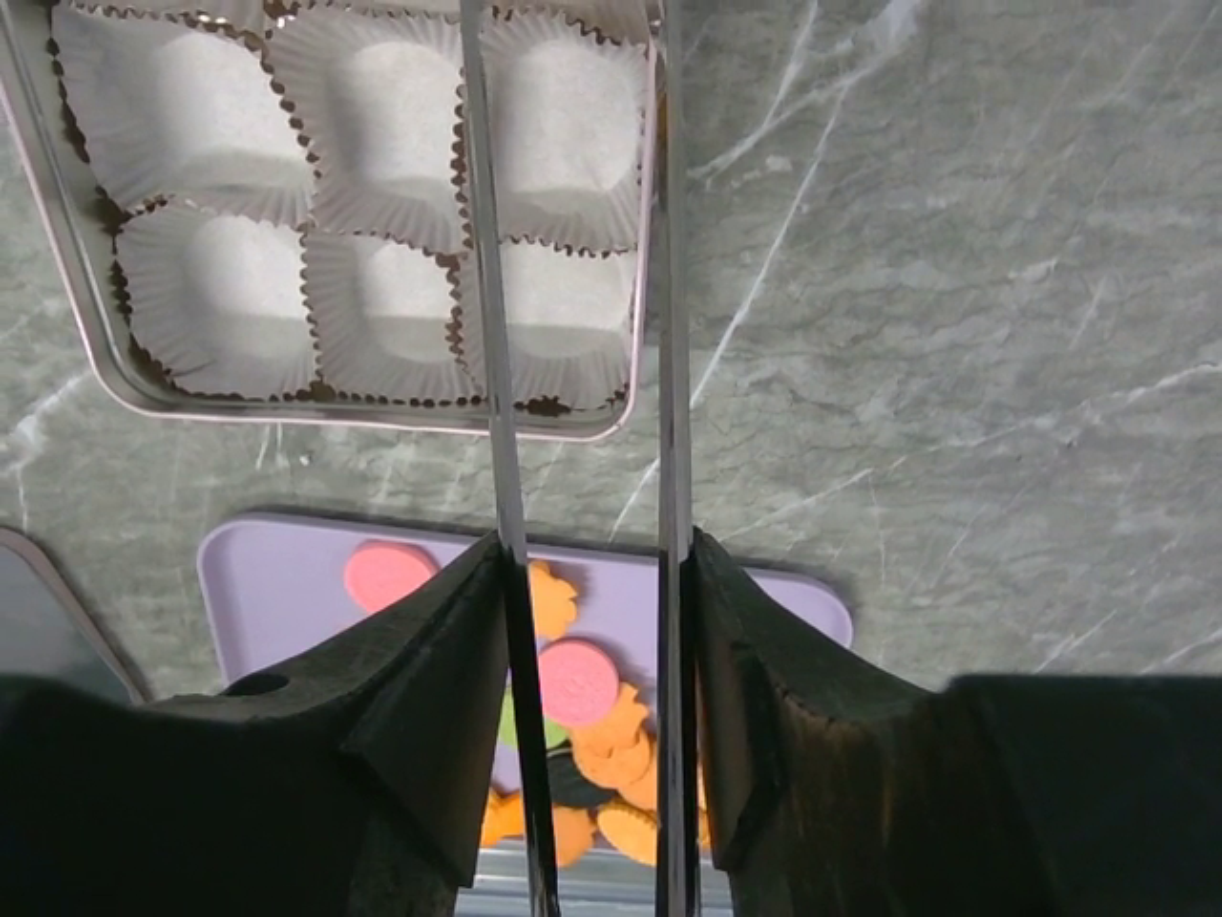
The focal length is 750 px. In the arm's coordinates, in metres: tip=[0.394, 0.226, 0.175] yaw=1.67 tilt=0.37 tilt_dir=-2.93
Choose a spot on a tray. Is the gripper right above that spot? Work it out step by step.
Tray: pixel (65, 186)
Going straight down, the gripper lands at: (631, 323)
Offset right in the image ≈ -0.175 m
Offset up in the image ≈ 0.050 m
Image right, in the arm's axes = (cos(yaw), sin(yaw)) = (cos(1.67), sin(1.67)) = (-0.099, 0.995)
Image up, in the arm's axes = (-sin(yaw), cos(yaw)) = (-0.995, -0.099)
Move = offset right * image right + offset up * image up = -0.175 * (-0.099, 0.995) + 0.050 * (-0.995, -0.099) = (-0.032, -0.179) m
Goal = tip + move = (0.394, 0.226) + (-0.032, -0.179) = (0.362, 0.047) m
Length of the move = sqrt((-0.032)^2 + (-0.179)^2) = 0.182 m
Lined up (within 0.02 m)? 0.182 >= 0.02, so no
